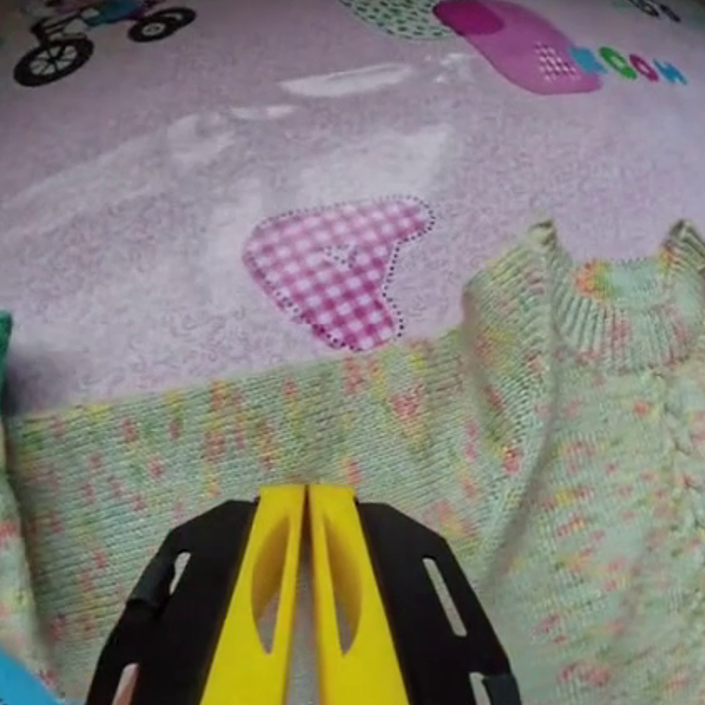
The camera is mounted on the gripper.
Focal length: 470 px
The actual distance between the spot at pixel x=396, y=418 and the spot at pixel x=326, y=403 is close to 0.029 m.
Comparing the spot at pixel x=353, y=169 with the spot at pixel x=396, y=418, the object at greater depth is the spot at pixel x=353, y=169.
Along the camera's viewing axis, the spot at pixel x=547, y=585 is 0.177 m out.
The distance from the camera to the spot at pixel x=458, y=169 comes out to 0.251 m.
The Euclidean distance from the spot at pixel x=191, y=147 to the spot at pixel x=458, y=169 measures 0.136 m.
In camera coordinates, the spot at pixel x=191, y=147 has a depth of 0.225 m.
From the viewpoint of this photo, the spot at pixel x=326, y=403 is 0.187 m away.
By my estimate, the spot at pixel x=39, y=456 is 0.153 m from the camera.
